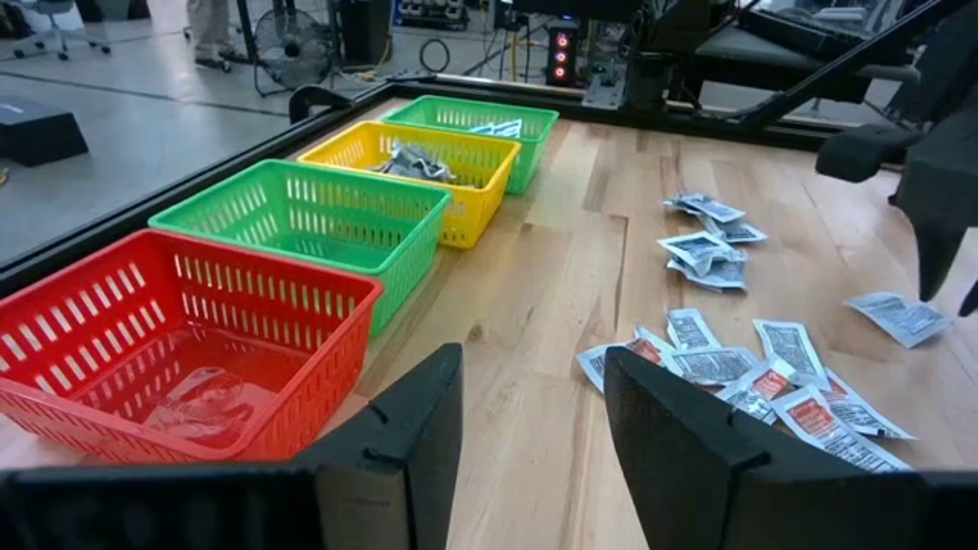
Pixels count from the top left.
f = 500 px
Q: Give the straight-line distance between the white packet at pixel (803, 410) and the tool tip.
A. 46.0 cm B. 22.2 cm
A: B
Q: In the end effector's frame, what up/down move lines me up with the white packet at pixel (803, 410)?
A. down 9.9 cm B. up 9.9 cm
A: A
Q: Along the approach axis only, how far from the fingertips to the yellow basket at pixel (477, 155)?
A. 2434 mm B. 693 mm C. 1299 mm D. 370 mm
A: D
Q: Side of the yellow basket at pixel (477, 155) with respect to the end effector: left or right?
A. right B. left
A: B
